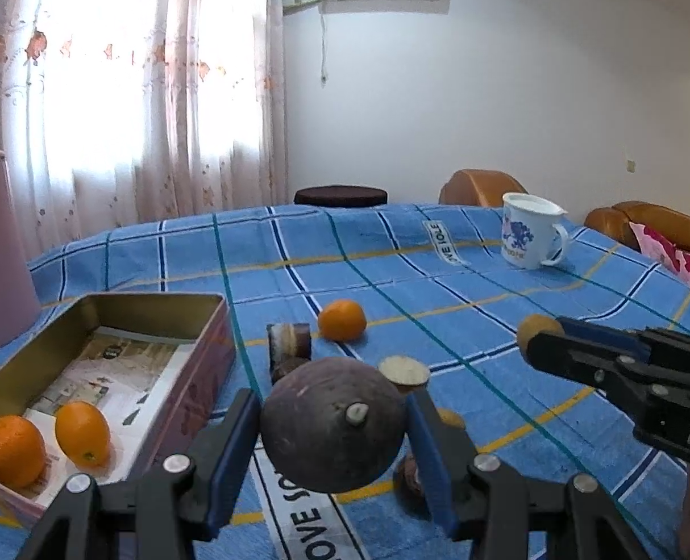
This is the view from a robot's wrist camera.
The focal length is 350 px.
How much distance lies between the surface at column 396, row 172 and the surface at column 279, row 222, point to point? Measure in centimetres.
approx. 223.9cm
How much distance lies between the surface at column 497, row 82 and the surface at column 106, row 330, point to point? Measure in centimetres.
approx. 276.4cm
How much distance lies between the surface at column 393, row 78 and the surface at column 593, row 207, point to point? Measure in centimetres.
approx. 188.0cm
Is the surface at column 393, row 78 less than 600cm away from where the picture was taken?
yes
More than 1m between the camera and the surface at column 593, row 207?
yes
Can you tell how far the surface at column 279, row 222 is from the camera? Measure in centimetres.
approx. 45.9cm
